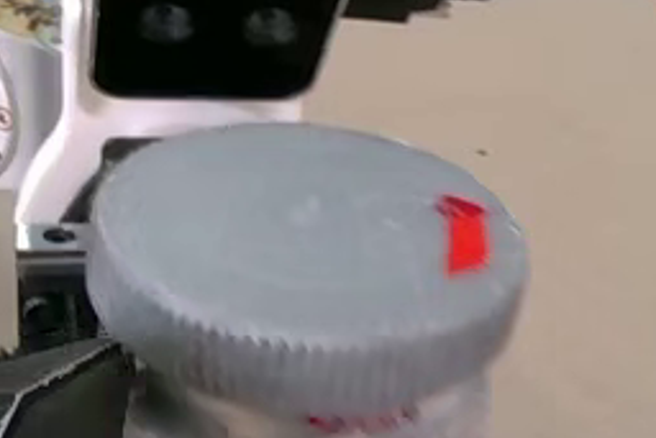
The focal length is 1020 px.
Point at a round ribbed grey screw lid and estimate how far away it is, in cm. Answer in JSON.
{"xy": [293, 267], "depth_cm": 10.5}
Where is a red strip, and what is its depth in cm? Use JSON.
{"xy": [470, 219], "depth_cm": 11.7}
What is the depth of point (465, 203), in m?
0.12
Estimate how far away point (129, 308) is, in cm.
10.2
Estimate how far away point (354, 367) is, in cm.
9.7
